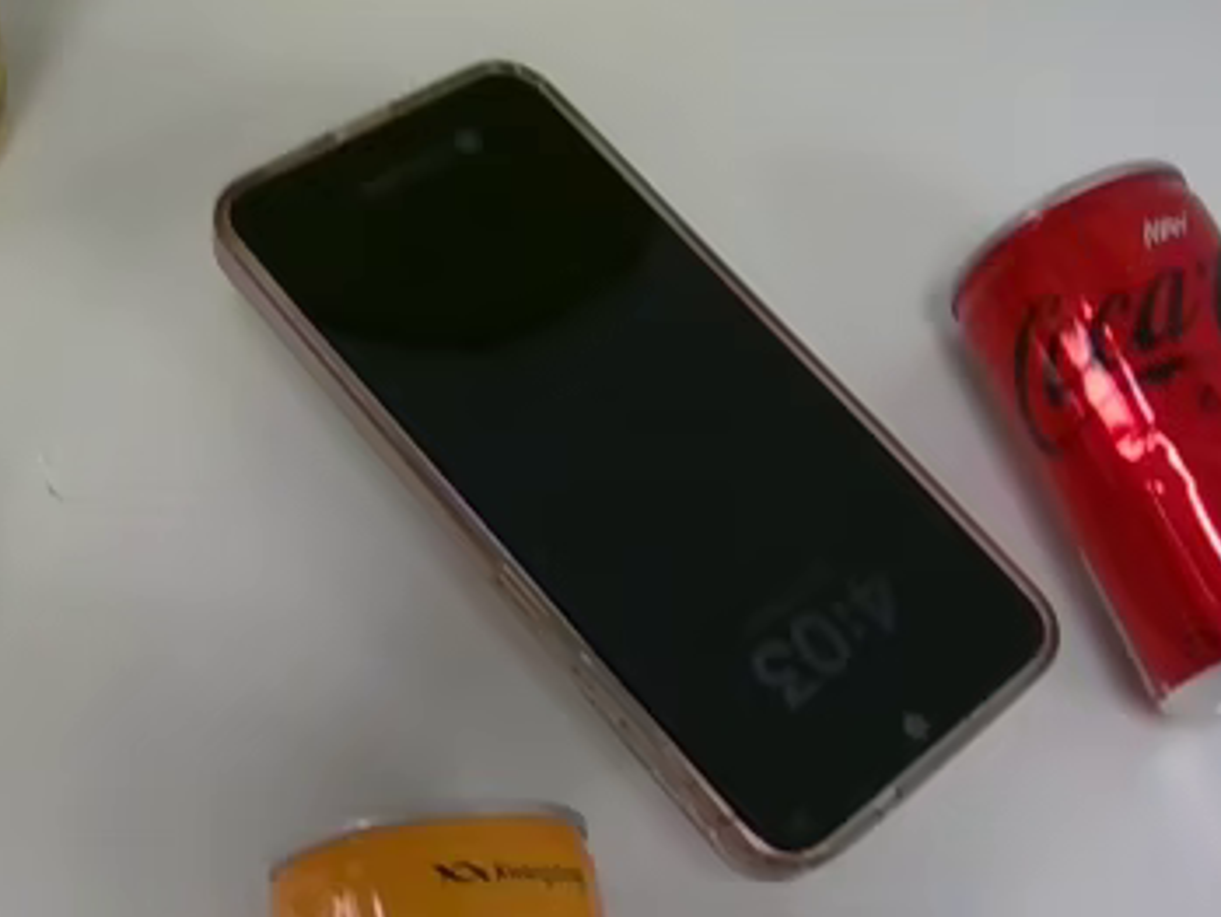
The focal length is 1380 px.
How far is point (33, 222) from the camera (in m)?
0.292
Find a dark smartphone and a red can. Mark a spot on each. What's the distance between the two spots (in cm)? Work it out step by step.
Dark smartphone: pixel (624, 456), depth ≈ 24.4 cm
Red can: pixel (1142, 428), depth ≈ 26.3 cm
Difference across the image ≈ 10.3 cm
Depth difference = 26.3 - 24.4 = 1.9 cm
Distance = √(difference across the image² + depth difference²) = √(10.3² + 1.9²) = 10.5 cm
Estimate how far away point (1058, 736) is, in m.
0.281
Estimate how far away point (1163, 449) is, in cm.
26.0
